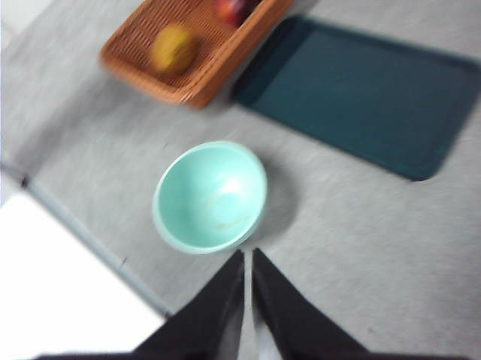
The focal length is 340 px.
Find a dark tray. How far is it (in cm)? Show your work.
Position in the image: (361, 97)
Edge pixels: (265, 43), (461, 128)
Apparent size = sqrt((461 - 265)**2 + (128 - 43)**2) = 214 px
Real size ~ 26.9 cm
Depth = focal length * real size / apparent size = 340 * 26.9 / 214 = 42.7 cm
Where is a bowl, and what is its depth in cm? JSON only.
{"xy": [210, 196], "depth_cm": 40.2}
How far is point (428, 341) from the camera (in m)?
0.285
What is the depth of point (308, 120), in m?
0.405
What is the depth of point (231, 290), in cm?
9.0
